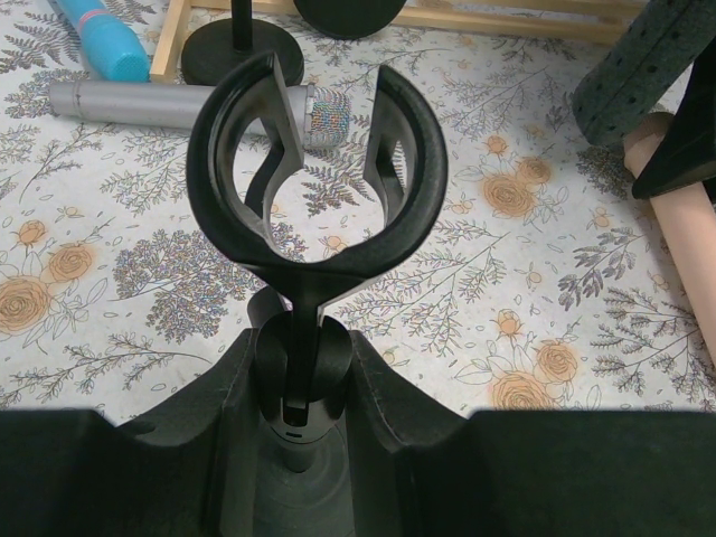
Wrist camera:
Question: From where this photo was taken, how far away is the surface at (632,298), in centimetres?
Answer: Roughly 36.9 centimetres.

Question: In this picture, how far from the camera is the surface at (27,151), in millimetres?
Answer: About 346 millimetres.

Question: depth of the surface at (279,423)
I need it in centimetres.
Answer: Somewhere near 12.3 centimetres.

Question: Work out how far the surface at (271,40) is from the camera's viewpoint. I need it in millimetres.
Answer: 433 millimetres or so.

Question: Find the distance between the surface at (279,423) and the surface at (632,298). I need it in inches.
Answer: 13.0 inches

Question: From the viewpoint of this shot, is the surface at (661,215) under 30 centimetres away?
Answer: No

